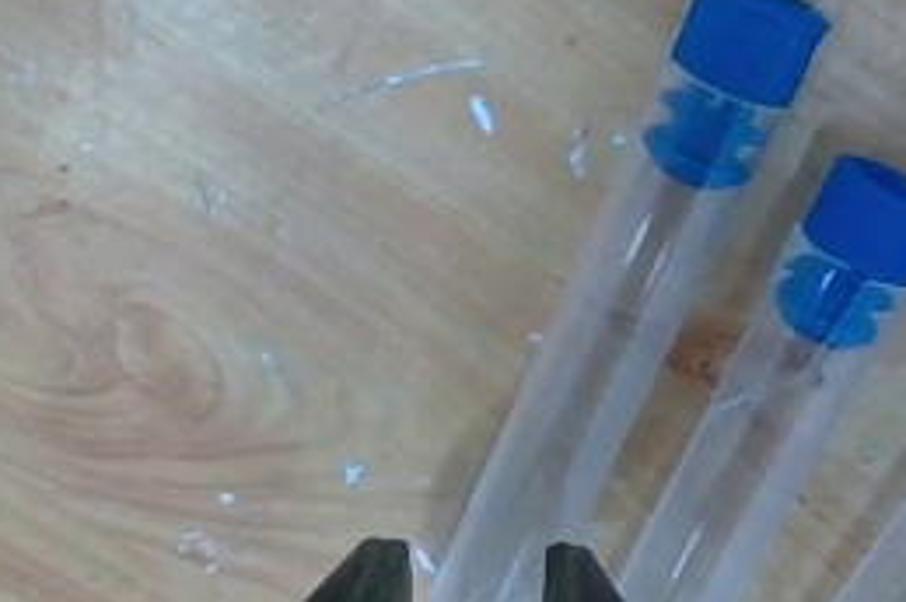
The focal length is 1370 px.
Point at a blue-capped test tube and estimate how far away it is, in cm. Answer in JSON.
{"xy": [848, 267], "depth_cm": 13.3}
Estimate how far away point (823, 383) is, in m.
0.149
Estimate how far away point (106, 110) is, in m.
0.145
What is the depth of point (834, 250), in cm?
13.3
